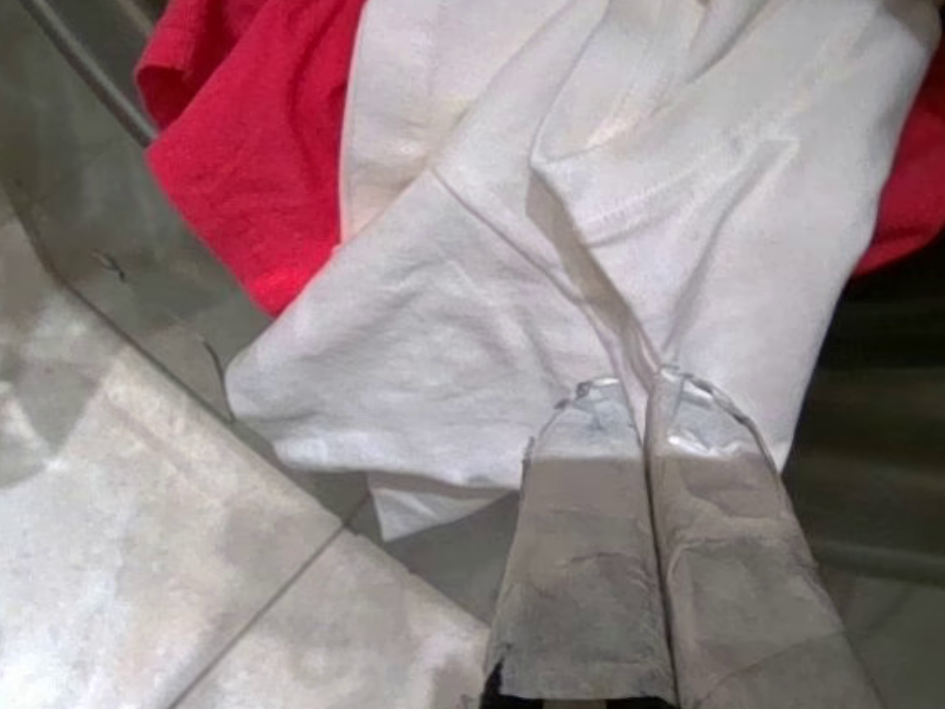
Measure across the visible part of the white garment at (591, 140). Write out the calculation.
Physical span ≈ 17.6 cm
Edge pixels: (356, 44), (861, 251)
Apparent span = √((861 − 356)² + (251 − 44)²) = 546 px
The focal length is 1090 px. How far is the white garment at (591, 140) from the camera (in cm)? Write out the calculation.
Depth = focal length × physical span / apparent span = 1090 × 17.6 / 546 = 35.1 cm
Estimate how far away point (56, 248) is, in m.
0.69
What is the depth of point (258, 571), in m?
0.72
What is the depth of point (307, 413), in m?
0.43
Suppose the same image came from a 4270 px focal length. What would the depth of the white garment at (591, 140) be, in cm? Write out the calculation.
Depth = focal length × physical span / apparent span = 4270 × 17.6 / 546 = 137.6 cm
